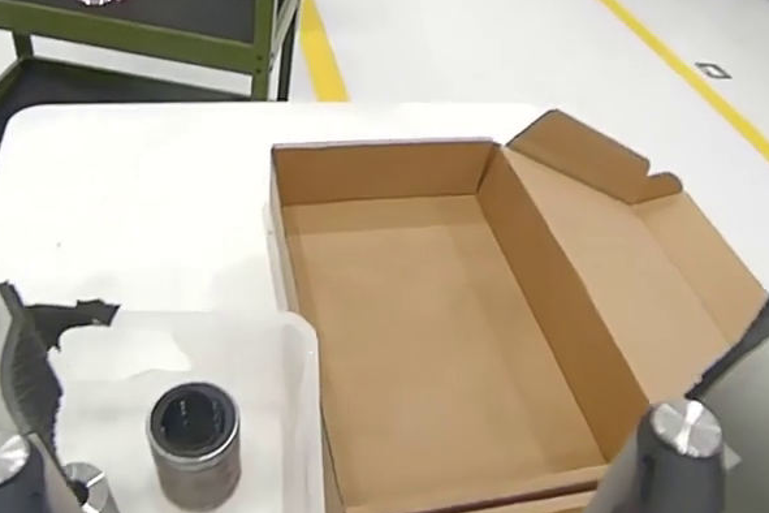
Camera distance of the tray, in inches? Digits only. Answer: 15.4
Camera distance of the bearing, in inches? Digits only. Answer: 14.3
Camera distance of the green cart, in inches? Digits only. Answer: 40.2
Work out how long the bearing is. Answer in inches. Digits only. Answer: 3.1
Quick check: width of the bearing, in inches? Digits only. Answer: 1.9
